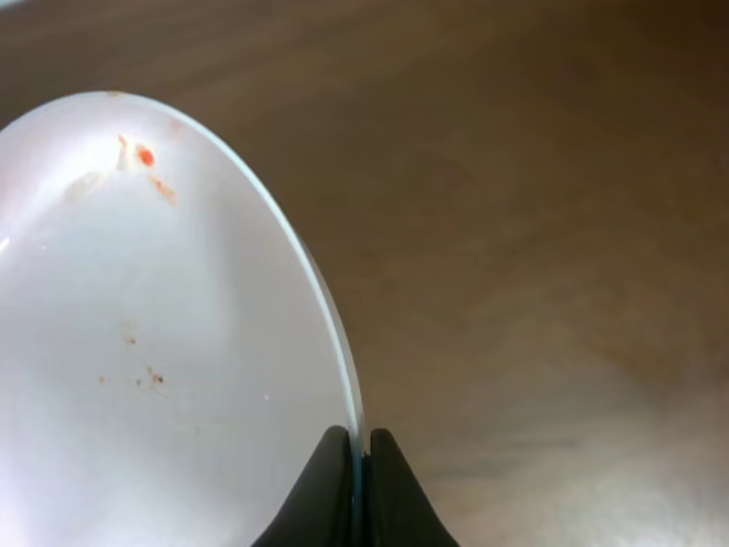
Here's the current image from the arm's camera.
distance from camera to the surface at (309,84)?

approx. 34.3 cm

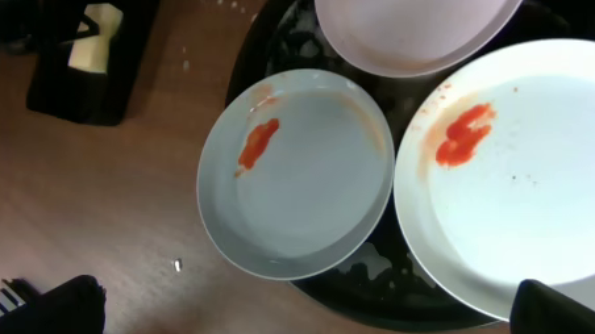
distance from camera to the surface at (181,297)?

approx. 45.2 cm

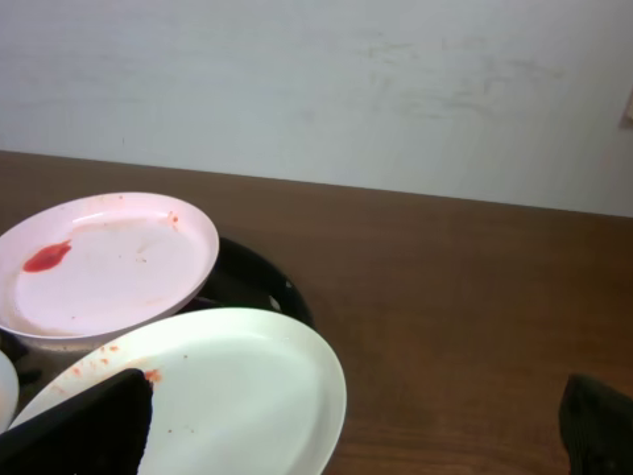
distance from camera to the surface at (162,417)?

approx. 27.1 cm

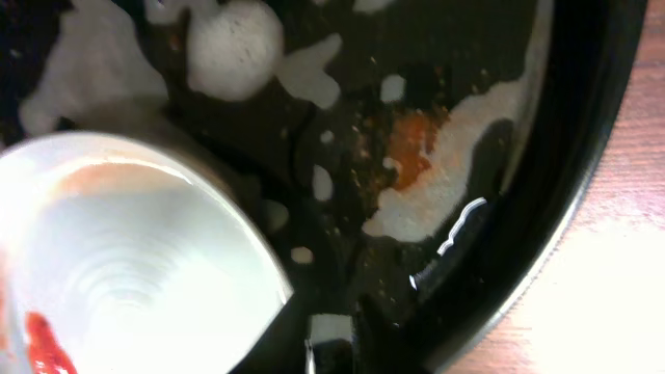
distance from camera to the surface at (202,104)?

approx. 13.5 cm

